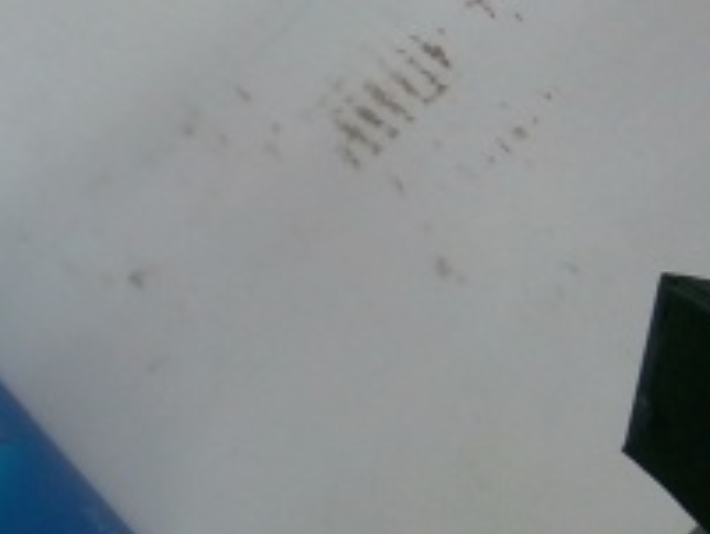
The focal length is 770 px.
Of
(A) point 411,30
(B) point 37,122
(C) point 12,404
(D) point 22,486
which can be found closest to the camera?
(D) point 22,486

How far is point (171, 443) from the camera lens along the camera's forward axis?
34.4 cm

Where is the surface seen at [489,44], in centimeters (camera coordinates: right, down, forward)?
(6.2, -10.7, 38.7)

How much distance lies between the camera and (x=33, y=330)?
0.34 meters

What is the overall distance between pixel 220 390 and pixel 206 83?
14.7 centimetres

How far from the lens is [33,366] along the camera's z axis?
1.111ft

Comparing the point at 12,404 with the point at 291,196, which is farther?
the point at 291,196

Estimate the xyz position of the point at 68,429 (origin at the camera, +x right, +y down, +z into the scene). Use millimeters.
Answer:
(-133, 76, 338)

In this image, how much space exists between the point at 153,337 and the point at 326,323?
81 millimetres

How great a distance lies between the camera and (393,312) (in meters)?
0.37

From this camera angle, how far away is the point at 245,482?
348 mm

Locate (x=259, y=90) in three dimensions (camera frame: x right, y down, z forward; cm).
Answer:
(-4.7, -8.5, 36.9)

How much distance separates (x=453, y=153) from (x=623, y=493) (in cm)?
17.3

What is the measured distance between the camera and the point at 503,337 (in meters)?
0.37

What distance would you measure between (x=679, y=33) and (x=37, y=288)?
330 mm

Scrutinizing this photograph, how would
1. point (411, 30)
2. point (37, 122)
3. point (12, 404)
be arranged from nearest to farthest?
point (12, 404), point (37, 122), point (411, 30)

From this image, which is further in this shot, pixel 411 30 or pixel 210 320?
pixel 411 30

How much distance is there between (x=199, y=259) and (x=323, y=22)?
5.12 inches

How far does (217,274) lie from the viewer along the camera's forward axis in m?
0.36

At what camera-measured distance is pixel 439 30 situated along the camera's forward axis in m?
0.38

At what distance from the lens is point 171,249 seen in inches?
13.95

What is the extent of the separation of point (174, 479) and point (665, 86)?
296mm

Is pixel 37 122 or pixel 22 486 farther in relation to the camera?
pixel 37 122
